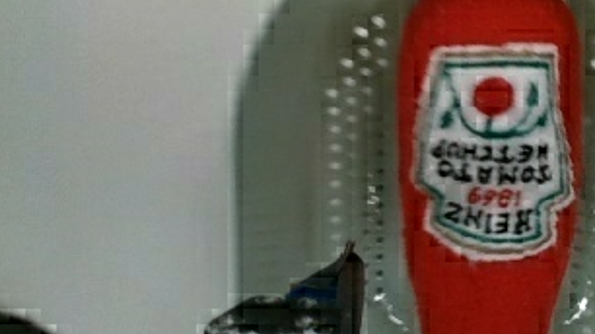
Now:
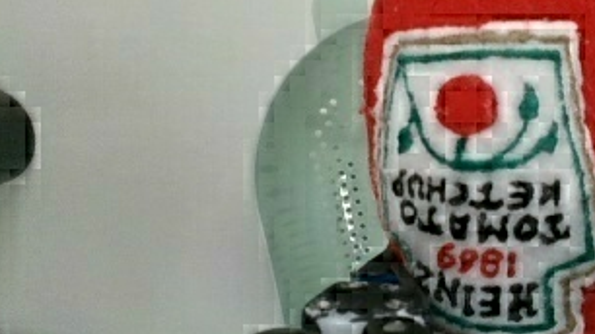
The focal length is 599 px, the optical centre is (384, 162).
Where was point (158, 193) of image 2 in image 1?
out of view
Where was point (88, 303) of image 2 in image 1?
out of view
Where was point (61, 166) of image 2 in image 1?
out of view
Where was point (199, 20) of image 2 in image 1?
out of view
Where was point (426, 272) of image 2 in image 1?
moved
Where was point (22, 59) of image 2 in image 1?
out of view
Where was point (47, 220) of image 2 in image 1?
out of view
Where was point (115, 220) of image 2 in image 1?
out of view
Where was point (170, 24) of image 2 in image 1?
out of view
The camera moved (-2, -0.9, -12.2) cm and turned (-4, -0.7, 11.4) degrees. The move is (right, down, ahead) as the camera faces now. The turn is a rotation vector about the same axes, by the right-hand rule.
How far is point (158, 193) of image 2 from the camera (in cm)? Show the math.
Match in image 1: out of view, so can't triangulate
Depth by eye ≈ 34.9 cm
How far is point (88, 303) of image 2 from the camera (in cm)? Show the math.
Match in image 1: out of view, so can't triangulate
Depth by eye ≈ 34.3 cm
